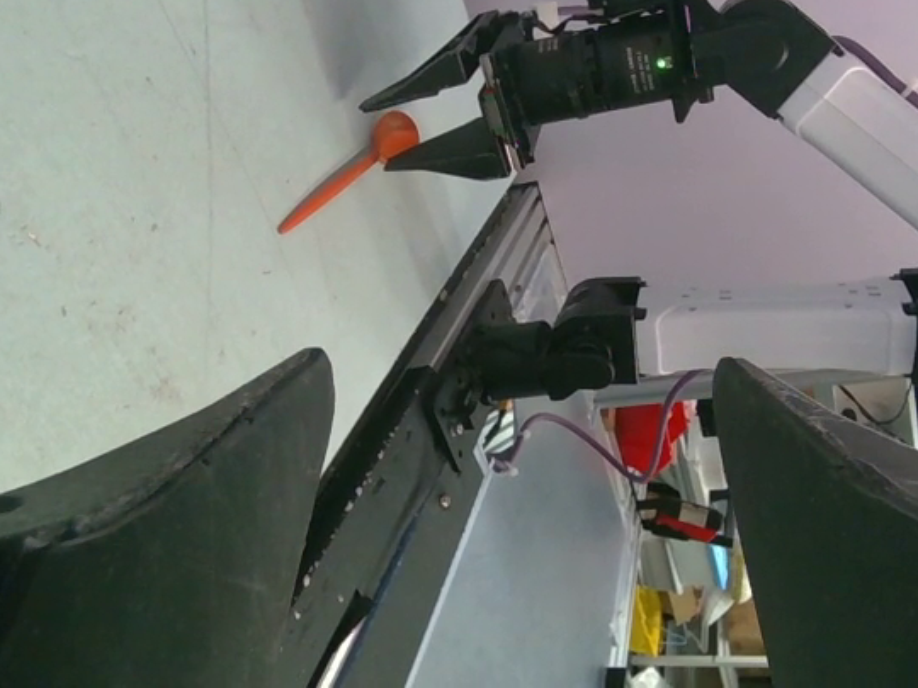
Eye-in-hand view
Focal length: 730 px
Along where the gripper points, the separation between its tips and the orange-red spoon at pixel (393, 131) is 0.34 m.
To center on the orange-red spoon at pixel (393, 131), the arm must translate left.
